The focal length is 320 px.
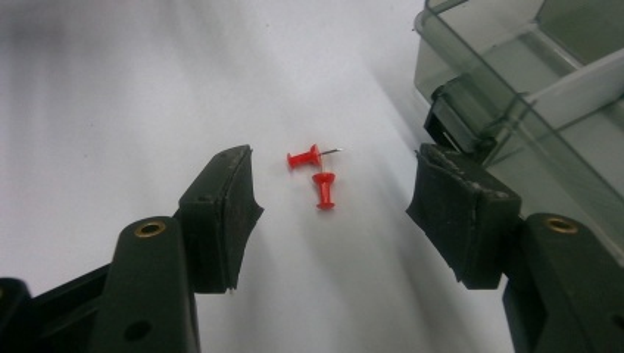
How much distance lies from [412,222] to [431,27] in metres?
0.068

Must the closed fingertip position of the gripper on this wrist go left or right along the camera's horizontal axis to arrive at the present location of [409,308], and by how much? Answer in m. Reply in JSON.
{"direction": "right", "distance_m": 0.024}

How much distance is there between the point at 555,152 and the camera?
0.265ft

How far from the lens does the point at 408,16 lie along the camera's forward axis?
0.161m

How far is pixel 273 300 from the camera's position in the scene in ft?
0.377

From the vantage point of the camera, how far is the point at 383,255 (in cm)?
11.5

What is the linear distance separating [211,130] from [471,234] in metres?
0.120

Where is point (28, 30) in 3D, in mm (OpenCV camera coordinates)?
(-184, -95, 207)

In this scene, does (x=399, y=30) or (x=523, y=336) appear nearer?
(x=523, y=336)

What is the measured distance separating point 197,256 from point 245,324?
1.98 inches

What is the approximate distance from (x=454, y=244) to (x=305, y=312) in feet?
0.192

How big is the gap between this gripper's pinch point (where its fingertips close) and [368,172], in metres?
0.023

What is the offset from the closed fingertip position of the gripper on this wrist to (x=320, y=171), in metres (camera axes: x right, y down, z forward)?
(-0.005, -0.009, 0.020)

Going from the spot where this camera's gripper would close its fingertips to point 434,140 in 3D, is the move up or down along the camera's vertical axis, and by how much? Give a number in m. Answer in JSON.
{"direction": "up", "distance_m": 0.020}

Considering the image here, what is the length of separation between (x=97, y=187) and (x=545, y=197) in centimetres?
17.6

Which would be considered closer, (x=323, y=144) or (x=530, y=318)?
(x=530, y=318)

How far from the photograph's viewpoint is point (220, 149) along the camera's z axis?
0.146m

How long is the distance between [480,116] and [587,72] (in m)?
0.028

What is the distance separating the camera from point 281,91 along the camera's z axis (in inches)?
6.06

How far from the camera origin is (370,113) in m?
0.141

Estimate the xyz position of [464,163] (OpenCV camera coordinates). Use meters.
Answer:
(0.040, -0.003, 0.084)

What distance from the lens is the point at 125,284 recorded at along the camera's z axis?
58 mm

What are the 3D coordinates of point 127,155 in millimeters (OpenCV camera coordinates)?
(-88, -10, 153)

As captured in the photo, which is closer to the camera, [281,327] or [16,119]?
[281,327]

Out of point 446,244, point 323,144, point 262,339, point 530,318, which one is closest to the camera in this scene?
point 530,318

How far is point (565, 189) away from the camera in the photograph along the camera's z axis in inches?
3.22

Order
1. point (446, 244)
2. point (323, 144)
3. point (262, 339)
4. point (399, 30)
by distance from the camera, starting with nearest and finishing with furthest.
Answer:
point (446, 244) < point (262, 339) < point (323, 144) < point (399, 30)
